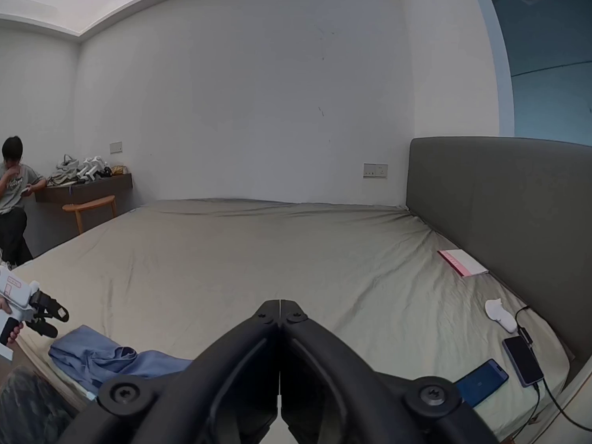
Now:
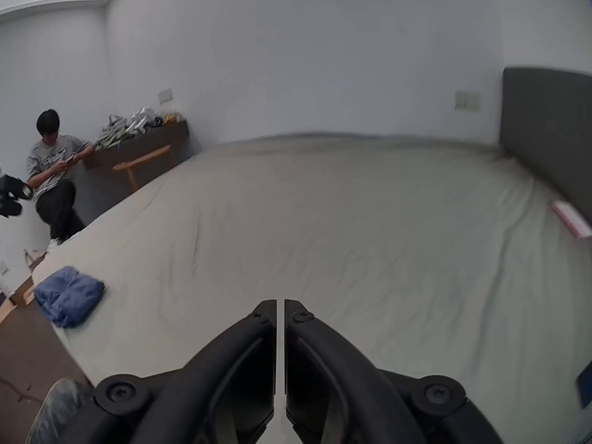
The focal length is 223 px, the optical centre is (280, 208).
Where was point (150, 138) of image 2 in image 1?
[98, 186]
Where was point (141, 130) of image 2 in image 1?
[91, 177]
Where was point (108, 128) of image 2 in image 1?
[61, 167]
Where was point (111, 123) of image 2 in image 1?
[65, 162]
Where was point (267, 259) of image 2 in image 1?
[178, 296]
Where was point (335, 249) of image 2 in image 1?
[226, 291]
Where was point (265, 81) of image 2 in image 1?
[202, 149]
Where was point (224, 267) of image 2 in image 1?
[147, 299]
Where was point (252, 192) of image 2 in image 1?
[176, 247]
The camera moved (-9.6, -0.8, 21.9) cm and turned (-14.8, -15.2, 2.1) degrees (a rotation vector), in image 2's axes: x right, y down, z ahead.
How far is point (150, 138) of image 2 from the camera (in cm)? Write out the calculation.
In image 1: (98, 186)
Lens distortion: too large to triangulate
Estimated depth ≈ 135.8 cm
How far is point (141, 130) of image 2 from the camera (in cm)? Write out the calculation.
In image 1: (91, 177)
Lens distortion: too large to triangulate
Estimated depth ≈ 134.3 cm
